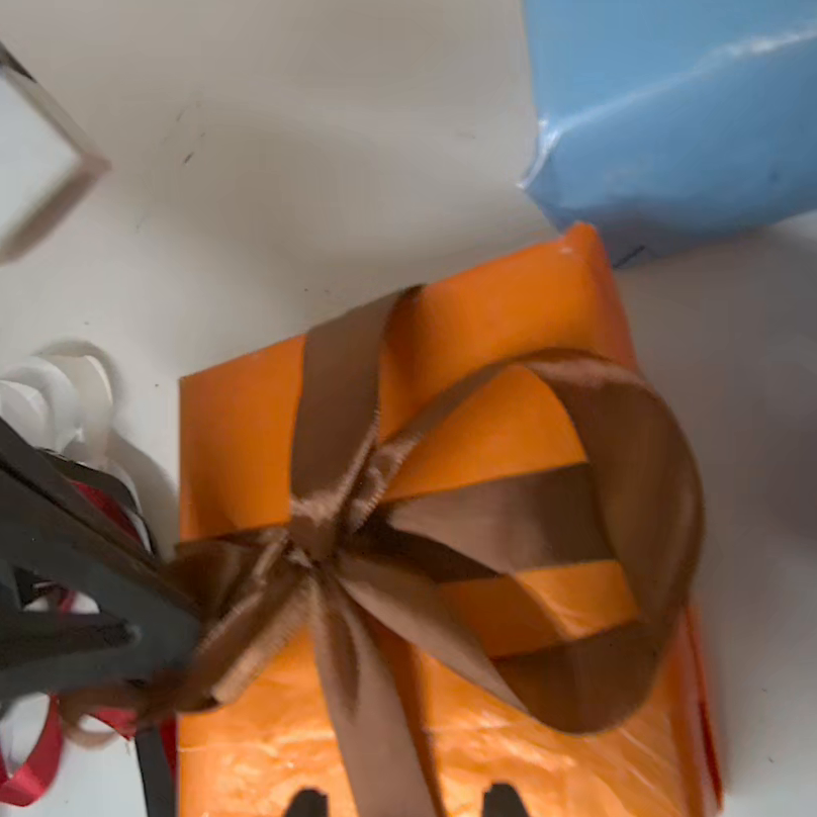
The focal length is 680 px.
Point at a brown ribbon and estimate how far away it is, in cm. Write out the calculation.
Position in the image: (348, 568)
Edge pixels: (292, 492), (642, 701)
Size in pixels = sqrt((642 - 292)**2 + (701 - 492)**2) = 408 px
Physical size ~ 8.6 cm
Distance = focal length * physical size / size in pixels = 680 * 8.6 / 408 = 14.3 cm
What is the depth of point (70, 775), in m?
0.304
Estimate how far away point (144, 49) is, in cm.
39.2
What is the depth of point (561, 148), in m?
0.181
